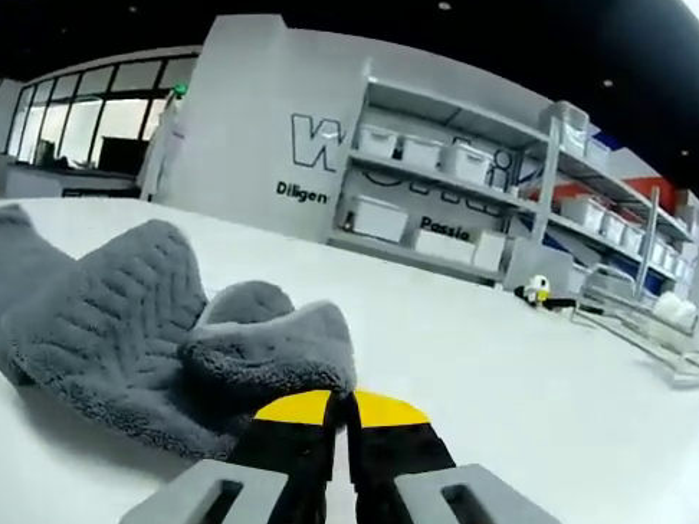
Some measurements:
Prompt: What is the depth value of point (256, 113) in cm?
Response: 243

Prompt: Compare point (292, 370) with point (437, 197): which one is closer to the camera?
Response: point (292, 370)

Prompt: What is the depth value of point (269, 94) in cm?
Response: 240

